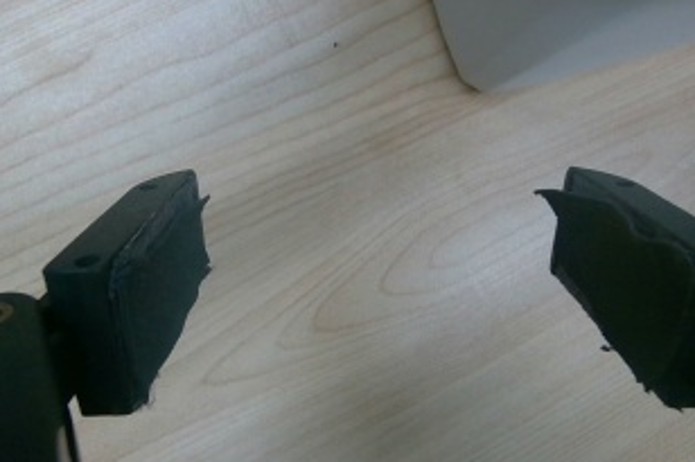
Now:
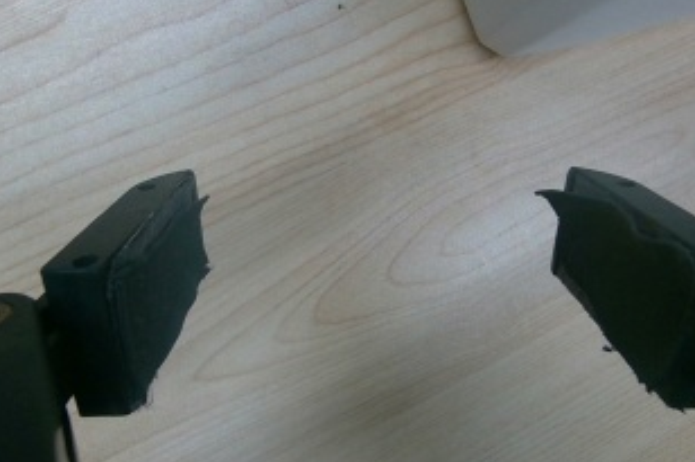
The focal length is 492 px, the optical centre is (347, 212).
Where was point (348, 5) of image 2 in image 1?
[343, 43]
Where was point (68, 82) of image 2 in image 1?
[93, 112]
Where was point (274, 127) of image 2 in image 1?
[276, 151]
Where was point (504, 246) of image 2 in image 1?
[488, 259]
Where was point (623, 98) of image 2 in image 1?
[594, 123]
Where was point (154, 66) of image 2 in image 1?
[170, 98]
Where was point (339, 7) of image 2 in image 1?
[335, 45]
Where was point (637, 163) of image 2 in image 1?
hidden
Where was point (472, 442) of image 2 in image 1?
[462, 444]
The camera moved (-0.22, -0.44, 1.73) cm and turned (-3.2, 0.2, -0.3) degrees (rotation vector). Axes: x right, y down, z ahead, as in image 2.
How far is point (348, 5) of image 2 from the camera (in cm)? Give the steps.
Match in image 1: (343, 43)
Lens distortion: small
Without the rotation = (343, 43) rotated by (3.2, -0.2, 0.3) degrees = (342, 12)
Disparity in y = 12 - 5 = 7 px, too small to triangulate
Estimated depth: about 17.3 cm
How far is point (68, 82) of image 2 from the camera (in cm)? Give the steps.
Match in image 1: (93, 112)
Lens distortion: small
Without the rotation = (93, 112) rotated by (3.2, -0.2, 0.3) degrees = (88, 81)
Disparity in x = 88 - 68 = 20 px
Pixels from centre = 88 - 347 = -259 px
Depth = (focal length * move right - pixels from centre * move ahead) / disparity = (492 * (-0.22) - (-259) * 1.73) / 20 = (-108.24 - (-448.07)) / 20 = 339.83 / 20 = 17.0 cm
